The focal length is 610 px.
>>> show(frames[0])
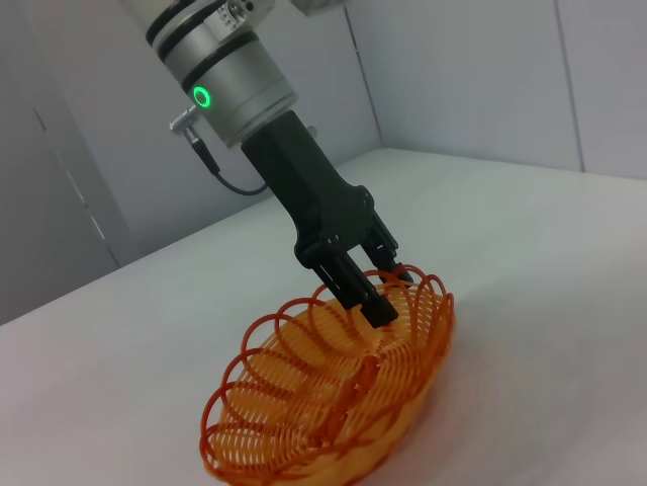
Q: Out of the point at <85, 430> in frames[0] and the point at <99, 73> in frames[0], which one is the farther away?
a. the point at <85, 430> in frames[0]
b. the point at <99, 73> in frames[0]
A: b
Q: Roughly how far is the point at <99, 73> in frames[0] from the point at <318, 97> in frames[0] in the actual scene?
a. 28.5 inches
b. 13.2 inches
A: b
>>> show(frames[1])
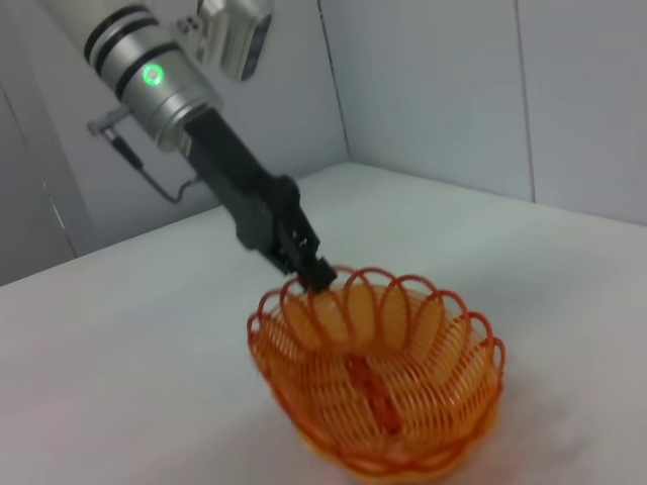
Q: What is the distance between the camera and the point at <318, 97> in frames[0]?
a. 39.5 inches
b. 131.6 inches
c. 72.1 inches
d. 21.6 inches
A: a
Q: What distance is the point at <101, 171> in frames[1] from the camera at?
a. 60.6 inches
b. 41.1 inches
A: b
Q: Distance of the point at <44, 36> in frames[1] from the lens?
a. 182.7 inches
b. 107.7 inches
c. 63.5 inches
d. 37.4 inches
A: d
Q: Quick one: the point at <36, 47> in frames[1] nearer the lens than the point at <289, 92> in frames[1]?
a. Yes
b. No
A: a
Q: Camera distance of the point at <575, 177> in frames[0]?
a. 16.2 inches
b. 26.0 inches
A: b
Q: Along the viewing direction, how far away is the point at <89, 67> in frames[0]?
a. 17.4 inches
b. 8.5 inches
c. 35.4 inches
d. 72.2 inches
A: c
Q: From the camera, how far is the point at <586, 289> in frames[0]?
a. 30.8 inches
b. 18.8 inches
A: b
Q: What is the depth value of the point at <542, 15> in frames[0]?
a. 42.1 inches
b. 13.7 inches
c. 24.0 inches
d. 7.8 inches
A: c
